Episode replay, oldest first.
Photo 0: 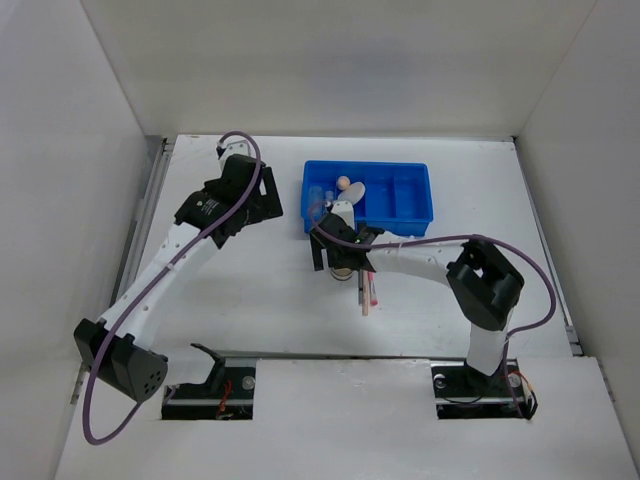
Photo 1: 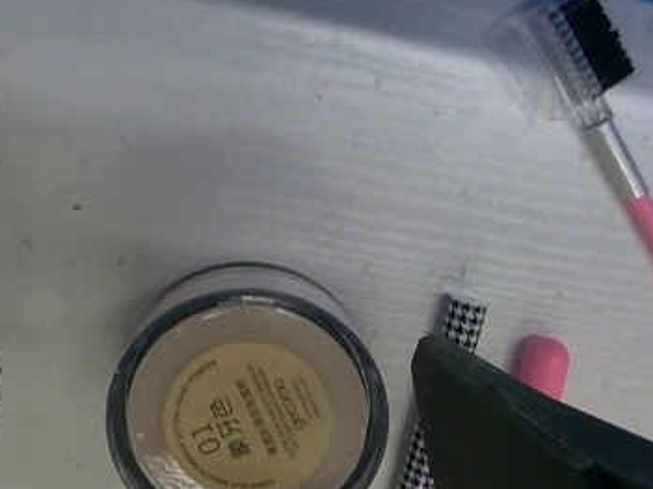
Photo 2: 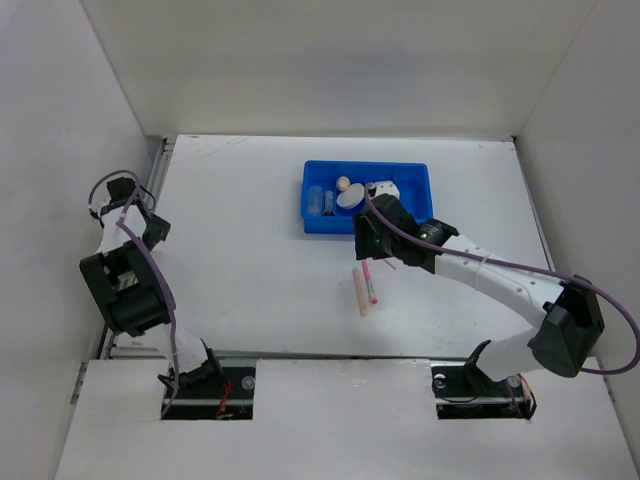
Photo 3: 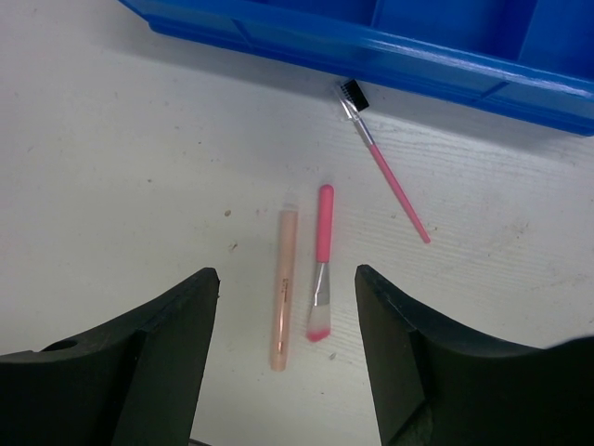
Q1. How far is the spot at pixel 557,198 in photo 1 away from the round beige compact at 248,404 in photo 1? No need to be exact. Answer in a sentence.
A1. The Euclidean distance from the spot at pixel 557,198 in photo 1 to the round beige compact at 248,404 in photo 1 measures 0.09m.

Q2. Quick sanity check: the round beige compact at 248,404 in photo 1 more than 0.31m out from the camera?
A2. no

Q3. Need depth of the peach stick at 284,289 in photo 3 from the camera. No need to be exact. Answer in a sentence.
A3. The camera depth at the peach stick at 284,289 in photo 3 is 0.29m.

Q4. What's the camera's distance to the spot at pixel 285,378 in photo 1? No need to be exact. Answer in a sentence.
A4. In camera coordinates, the spot at pixel 285,378 in photo 1 has a depth of 0.16m.

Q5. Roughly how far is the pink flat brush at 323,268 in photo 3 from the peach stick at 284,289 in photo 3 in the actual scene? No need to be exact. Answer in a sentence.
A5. The straight-line distance between the pink flat brush at 323,268 in photo 3 and the peach stick at 284,289 in photo 3 is 0.04m.

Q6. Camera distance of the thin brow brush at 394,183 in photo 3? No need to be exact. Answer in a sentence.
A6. From where the picture was taken, the thin brow brush at 394,183 in photo 3 is about 0.27m away.

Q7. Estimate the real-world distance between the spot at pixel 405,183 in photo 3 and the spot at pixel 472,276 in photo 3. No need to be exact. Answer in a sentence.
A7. The spot at pixel 405,183 in photo 3 and the spot at pixel 472,276 in photo 3 are 0.09m apart.

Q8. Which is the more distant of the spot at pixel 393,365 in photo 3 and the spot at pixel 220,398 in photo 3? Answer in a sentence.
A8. Of the two, the spot at pixel 393,365 in photo 3 and the spot at pixel 220,398 in photo 3, the farther is the spot at pixel 220,398 in photo 3.

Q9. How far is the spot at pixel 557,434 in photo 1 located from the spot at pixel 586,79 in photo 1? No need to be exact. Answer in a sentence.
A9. The direct distance between the spot at pixel 557,434 in photo 1 and the spot at pixel 586,79 in photo 1 works out to 0.10m.

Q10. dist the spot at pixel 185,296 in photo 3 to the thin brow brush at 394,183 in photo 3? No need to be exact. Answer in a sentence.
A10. Between the spot at pixel 185,296 in photo 3 and the thin brow brush at 394,183 in photo 3, the distance is 0.20m.

